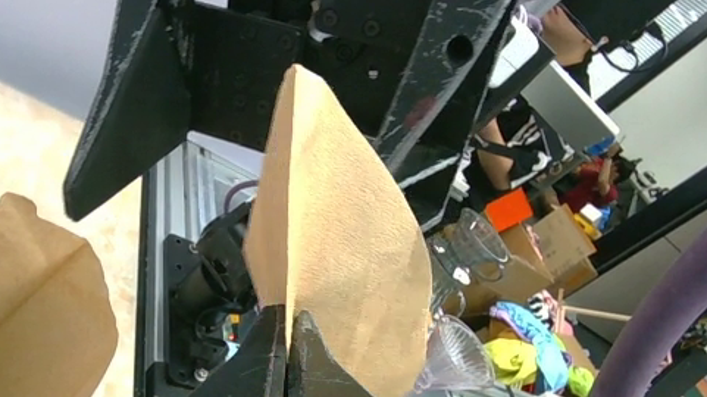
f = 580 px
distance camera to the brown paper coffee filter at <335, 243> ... 142 mm.
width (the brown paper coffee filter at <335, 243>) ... 46 mm.
